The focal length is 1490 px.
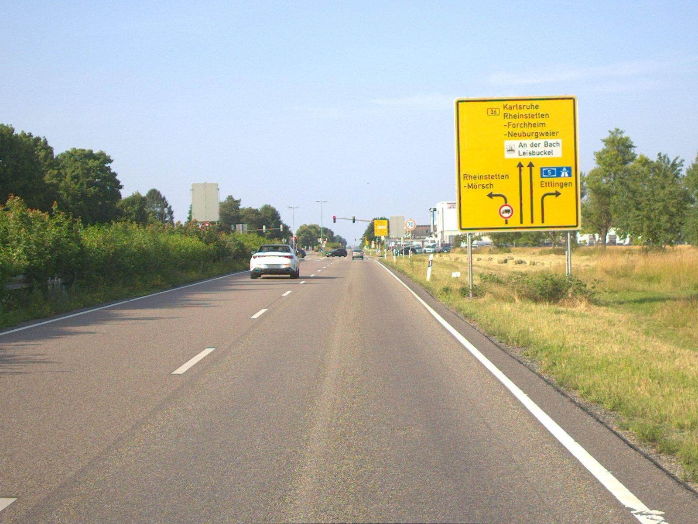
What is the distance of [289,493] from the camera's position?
8.91 metres

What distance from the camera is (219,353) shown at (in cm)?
1950

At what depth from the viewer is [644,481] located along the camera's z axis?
9482 millimetres

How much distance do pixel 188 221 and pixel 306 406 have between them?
56066 mm

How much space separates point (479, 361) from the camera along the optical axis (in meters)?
18.4

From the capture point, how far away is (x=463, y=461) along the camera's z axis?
10.3 meters

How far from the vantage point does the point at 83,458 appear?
10.3m

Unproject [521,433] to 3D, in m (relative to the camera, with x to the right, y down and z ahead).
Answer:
(1.36, 1.34, 11.80)

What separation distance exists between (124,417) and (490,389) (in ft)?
13.8

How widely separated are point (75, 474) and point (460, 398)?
5.45 meters

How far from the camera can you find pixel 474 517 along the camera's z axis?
323 inches

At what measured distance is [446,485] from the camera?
9.34 m

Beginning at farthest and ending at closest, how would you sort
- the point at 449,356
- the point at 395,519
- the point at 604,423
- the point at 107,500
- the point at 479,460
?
the point at 449,356, the point at 604,423, the point at 479,460, the point at 107,500, the point at 395,519

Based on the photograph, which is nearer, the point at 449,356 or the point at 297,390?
the point at 297,390

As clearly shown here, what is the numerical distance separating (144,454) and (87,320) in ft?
56.0

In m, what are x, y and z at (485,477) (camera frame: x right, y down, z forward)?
(0.87, 1.36, 9.51)

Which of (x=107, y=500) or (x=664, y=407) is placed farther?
(x=664, y=407)

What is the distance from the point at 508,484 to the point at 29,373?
8.85 metres

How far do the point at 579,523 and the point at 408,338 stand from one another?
14606 mm

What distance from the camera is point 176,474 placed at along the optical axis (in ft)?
31.9

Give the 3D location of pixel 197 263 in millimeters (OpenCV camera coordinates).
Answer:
(-5860, 77, 58049)

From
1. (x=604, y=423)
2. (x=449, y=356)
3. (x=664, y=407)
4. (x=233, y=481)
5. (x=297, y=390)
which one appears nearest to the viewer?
(x=233, y=481)
